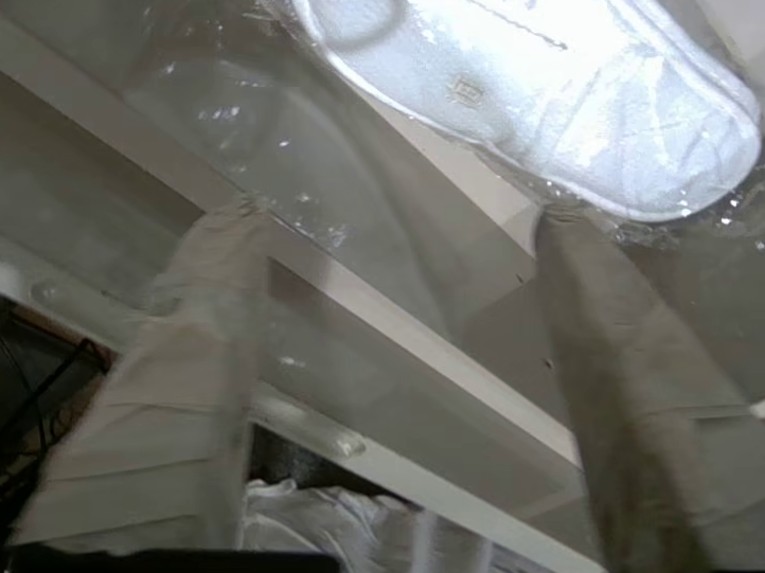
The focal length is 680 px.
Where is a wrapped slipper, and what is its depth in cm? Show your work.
Pixel: (565, 96)
Edges: (318, 52), (709, 52)
Size in pixels = 709 - 318 = 391 px
Real size ≈ 18.2 cm
Depth = focal length * real size / size in pixels = 680 * 18.2 / 391 = 31.7 cm
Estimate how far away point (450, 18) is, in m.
0.30
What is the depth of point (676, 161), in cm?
35.4
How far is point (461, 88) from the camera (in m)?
0.33
